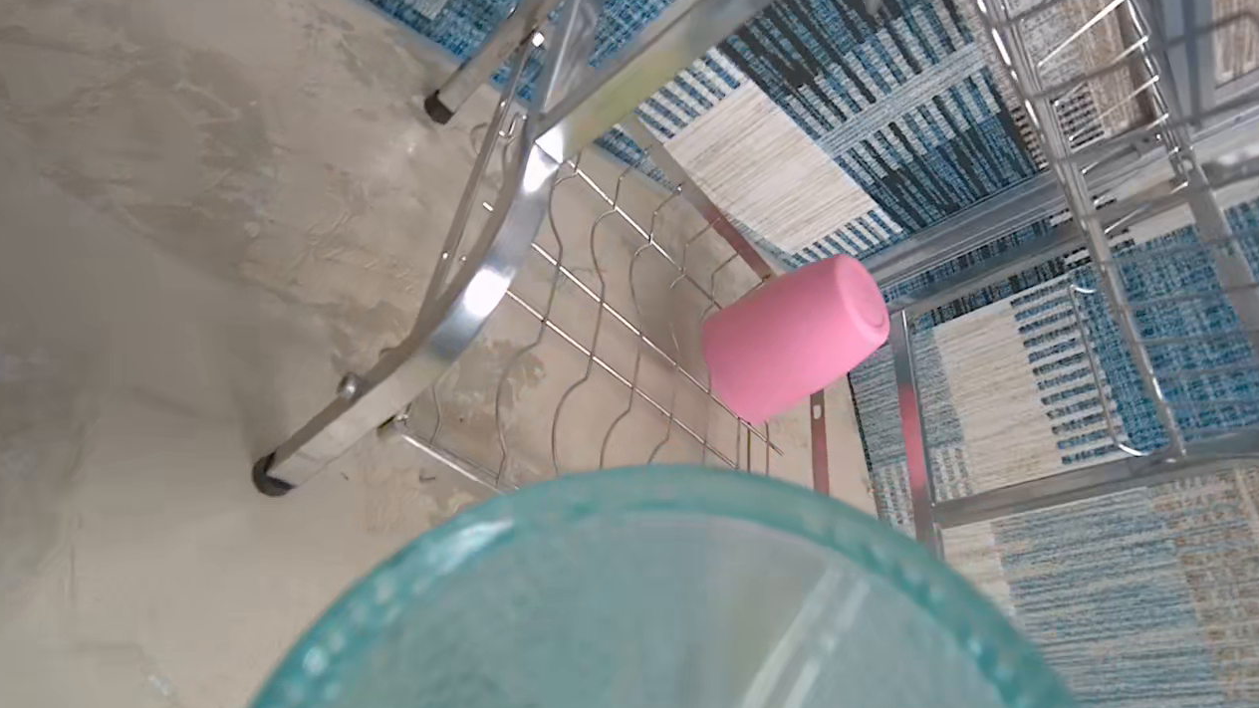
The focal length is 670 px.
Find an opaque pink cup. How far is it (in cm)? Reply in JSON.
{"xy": [809, 324], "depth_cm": 40.3}
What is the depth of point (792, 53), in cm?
51.6
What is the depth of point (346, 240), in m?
0.325
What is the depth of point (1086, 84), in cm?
59.2
